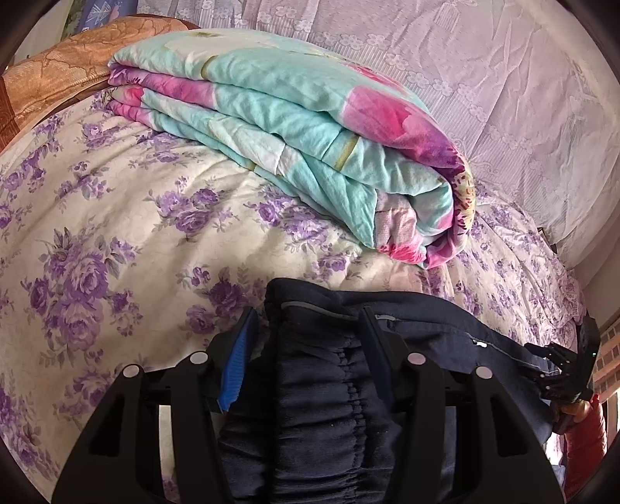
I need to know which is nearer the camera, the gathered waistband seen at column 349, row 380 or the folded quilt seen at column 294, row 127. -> the gathered waistband
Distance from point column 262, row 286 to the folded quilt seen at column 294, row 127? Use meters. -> 0.120 m
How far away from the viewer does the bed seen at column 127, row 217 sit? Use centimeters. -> 11.0 cm
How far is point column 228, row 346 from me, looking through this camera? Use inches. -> 3.2 in
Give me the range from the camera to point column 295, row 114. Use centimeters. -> 16.0 cm
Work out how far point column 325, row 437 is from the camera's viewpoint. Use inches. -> 3.2 in
